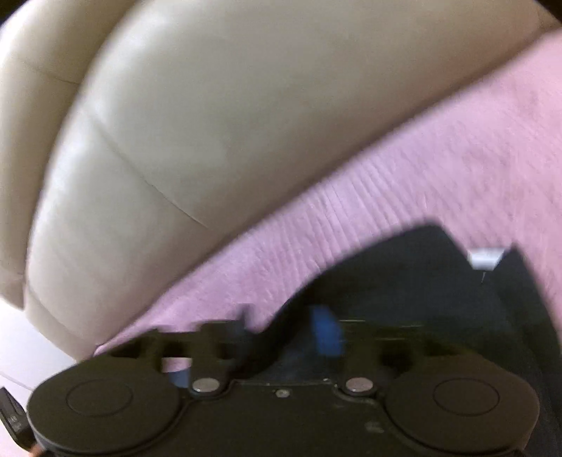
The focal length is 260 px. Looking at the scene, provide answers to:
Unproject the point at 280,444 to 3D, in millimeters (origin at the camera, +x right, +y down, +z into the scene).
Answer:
(-1, 37, 38)

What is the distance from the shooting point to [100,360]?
55 millimetres

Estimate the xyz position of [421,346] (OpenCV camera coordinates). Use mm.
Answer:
(43, 32, 71)

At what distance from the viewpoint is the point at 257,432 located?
4.1 centimetres

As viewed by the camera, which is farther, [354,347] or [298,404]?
[354,347]

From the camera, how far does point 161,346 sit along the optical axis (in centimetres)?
7.2

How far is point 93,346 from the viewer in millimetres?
625

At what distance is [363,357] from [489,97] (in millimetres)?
371

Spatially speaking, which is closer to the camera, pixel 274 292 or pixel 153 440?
pixel 153 440

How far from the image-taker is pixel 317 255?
0.292m

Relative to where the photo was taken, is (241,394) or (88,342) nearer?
(241,394)

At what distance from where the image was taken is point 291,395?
0.177 ft

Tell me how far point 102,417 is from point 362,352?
2.80 inches

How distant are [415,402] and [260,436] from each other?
3.4cm

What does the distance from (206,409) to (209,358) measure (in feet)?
0.072

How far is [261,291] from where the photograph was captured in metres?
0.322

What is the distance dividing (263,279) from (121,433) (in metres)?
0.298

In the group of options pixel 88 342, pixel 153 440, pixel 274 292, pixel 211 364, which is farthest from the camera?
pixel 88 342

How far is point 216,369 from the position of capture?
0.200 ft

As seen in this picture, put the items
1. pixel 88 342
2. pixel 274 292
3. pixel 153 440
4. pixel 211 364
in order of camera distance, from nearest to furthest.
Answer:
1. pixel 153 440
2. pixel 211 364
3. pixel 274 292
4. pixel 88 342

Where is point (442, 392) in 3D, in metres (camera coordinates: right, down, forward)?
(0.037, 0.035, 0.047)

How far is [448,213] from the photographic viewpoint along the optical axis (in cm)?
21.1

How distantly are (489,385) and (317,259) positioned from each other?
24.6 cm
